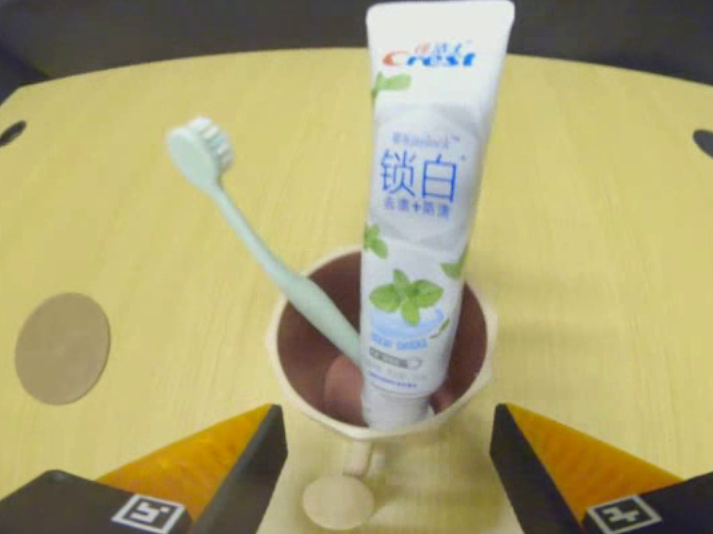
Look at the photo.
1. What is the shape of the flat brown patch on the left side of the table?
Round, roughly circular
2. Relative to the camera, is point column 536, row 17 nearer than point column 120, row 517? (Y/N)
N
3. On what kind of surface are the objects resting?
A light yellowish wood-grain tabletop
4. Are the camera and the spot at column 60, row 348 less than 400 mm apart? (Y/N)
Y
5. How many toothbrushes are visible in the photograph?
There is one toothbrush visible.
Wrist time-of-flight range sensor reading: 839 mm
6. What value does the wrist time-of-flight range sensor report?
The wrist time-of-flight range sensor reports 839 mm.
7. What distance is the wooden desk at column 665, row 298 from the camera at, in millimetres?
228
